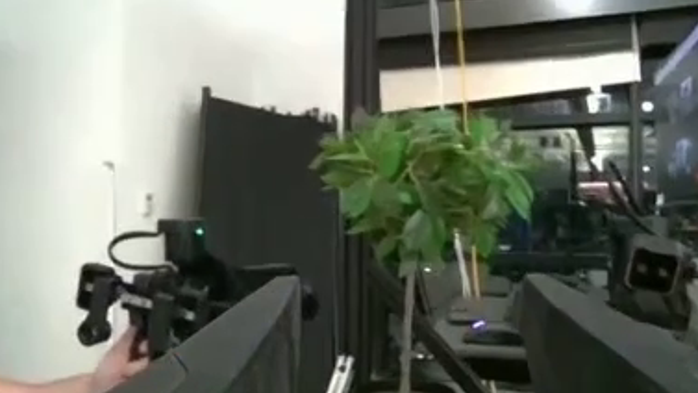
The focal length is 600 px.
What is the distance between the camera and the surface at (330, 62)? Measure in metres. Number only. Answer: 3.68
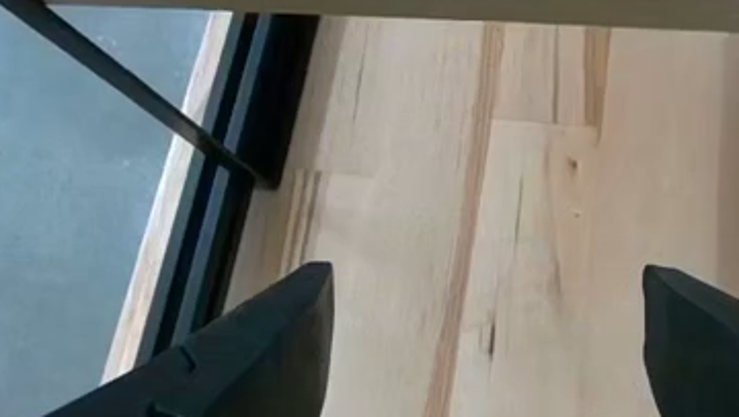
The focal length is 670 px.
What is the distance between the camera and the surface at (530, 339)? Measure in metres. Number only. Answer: 0.24
